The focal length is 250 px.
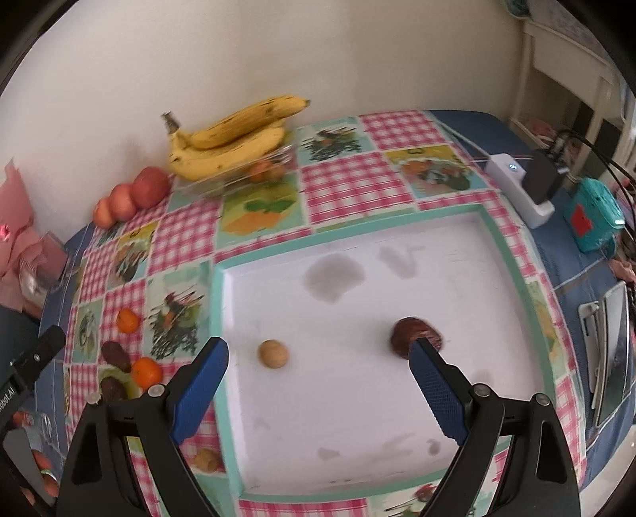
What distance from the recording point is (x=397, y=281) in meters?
0.225

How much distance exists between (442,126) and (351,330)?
384 mm

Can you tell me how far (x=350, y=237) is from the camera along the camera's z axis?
0.785ft

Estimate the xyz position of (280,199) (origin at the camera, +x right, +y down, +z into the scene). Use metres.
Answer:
(-0.048, -0.095, 0.303)

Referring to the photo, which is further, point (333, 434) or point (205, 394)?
point (333, 434)

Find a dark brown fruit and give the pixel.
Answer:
(410,336)

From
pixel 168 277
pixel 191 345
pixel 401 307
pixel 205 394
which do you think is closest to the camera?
pixel 205 394

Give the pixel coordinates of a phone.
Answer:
(612,350)

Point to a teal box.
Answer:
(592, 219)

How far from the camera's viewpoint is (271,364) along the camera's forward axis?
0.636 feet

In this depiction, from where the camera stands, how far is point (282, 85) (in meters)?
0.322

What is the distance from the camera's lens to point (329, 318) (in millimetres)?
221

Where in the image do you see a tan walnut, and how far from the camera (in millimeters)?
(272, 354), 193 millimeters

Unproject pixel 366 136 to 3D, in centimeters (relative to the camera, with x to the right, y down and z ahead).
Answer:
(8.1, -22.3, 34.7)

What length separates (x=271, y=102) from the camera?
0.265m

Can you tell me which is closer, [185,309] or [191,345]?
[191,345]

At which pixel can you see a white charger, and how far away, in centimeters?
(517, 189), 22.4 centimeters

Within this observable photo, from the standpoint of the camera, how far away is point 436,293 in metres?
0.211

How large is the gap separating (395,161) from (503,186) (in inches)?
6.43

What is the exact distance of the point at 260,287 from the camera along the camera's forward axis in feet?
0.817

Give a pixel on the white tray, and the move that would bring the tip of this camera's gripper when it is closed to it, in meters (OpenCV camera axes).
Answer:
(223, 318), offset (-0.095, 0.009, 0.100)

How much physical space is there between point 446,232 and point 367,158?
16.5 centimetres

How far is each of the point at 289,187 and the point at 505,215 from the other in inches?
11.24
